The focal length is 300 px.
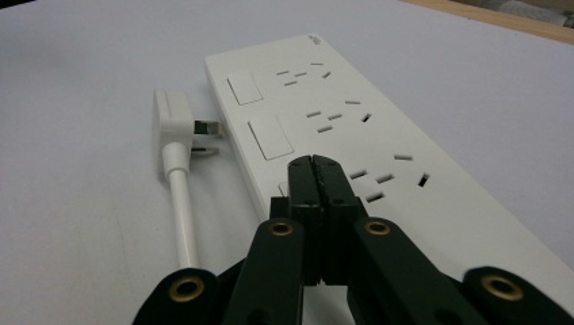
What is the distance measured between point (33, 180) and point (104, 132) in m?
0.05

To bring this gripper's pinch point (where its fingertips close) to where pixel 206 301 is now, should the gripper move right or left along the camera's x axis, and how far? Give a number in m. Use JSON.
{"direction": "left", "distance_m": 0.023}

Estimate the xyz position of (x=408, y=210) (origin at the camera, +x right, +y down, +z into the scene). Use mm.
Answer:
(46, 18, 111)

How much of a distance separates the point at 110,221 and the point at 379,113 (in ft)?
0.47

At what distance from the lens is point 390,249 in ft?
0.20

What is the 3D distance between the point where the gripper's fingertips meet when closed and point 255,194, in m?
0.03

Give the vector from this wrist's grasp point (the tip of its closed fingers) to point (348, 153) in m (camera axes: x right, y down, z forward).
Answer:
(0.019, -0.010, 0.020)

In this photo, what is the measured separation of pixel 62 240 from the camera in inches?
5.31

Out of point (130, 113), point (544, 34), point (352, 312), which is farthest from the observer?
point (544, 34)

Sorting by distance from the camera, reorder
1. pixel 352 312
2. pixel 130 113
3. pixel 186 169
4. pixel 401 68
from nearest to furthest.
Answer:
pixel 352 312 → pixel 186 169 → pixel 130 113 → pixel 401 68

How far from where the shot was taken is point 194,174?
160 millimetres

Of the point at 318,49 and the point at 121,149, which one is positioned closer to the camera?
the point at 121,149

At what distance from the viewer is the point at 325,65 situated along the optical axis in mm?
182

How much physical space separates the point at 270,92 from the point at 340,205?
108mm

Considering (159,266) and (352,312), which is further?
(159,266)

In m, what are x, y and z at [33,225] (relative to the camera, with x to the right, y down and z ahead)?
(-0.122, 0.031, 0.141)

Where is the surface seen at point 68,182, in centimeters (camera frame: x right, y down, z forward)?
(-11.9, 1.1, 15.9)

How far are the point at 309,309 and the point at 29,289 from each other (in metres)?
0.12

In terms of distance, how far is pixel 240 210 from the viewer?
5.64 inches

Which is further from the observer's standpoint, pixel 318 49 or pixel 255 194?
pixel 318 49

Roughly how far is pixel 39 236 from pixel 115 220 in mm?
34

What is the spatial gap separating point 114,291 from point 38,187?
0.276ft

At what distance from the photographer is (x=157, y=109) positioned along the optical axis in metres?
0.14

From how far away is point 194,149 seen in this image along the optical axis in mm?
162

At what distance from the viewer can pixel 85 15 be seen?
31.8 centimetres

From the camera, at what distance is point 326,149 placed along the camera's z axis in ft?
0.44

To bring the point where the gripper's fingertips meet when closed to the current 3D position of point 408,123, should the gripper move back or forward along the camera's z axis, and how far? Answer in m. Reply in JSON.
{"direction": "forward", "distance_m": 0.031}
